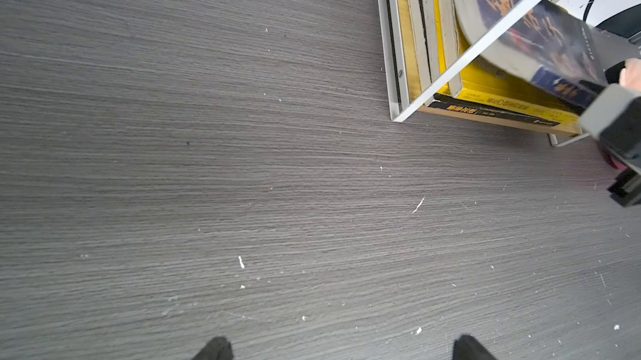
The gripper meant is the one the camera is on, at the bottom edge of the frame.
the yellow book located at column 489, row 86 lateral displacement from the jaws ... 6.2 inches to the right.
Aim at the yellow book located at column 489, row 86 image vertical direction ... Up.
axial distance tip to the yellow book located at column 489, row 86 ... 9.8 inches.
